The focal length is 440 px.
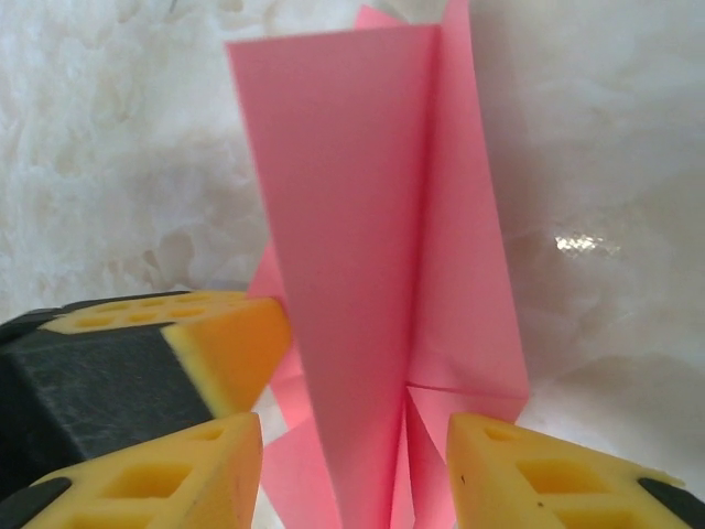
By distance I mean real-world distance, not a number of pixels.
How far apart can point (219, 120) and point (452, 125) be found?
4.11 inches

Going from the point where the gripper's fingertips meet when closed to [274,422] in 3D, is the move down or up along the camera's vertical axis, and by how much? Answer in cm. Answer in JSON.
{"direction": "down", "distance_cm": 2.4}

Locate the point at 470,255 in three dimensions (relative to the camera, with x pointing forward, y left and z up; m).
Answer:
(0.104, -0.028, 0.003)

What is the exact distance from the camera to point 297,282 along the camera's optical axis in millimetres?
102

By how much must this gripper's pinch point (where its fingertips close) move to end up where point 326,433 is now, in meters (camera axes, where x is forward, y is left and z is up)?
(0.018, 0.007, -0.007)

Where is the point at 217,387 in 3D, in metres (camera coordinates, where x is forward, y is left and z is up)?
(0.107, 0.034, -0.029)

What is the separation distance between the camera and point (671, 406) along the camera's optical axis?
0.313 feet

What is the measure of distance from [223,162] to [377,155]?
9.3 centimetres

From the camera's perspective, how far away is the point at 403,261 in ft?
0.361

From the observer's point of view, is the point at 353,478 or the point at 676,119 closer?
the point at 676,119

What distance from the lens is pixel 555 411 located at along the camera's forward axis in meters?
0.109

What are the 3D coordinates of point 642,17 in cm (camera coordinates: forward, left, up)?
(9.2, -6.3, 5.4)

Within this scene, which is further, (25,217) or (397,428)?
(25,217)

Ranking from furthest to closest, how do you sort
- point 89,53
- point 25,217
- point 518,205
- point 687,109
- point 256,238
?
point 25,217
point 89,53
point 256,238
point 518,205
point 687,109

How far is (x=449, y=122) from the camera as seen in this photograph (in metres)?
0.102

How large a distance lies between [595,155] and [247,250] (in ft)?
0.392

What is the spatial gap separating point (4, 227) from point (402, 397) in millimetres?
324

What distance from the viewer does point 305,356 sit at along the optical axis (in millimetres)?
111

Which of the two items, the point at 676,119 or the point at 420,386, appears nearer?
the point at 676,119

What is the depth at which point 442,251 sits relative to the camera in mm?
108

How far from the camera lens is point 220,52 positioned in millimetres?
166

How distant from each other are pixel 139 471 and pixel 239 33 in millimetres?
150

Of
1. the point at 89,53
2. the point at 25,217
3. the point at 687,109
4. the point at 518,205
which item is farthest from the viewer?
the point at 25,217

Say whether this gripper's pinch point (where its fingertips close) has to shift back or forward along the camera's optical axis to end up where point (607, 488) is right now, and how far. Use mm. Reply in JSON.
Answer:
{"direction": "back", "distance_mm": 32}

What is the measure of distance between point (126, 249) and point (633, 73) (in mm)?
216

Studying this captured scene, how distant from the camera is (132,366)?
10.2cm

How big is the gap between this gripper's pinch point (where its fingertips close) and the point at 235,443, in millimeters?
28
